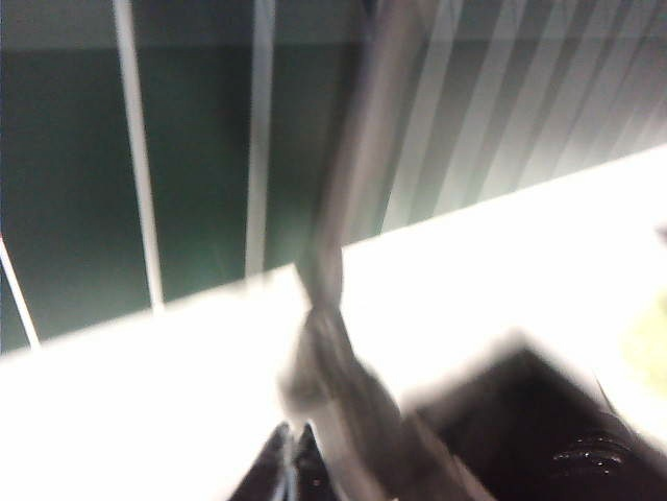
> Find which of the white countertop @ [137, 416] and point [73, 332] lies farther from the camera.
I'd go with the white countertop @ [137, 416].
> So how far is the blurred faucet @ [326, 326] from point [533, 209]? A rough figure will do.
38 cm or so.
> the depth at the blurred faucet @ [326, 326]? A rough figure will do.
35 cm or so.
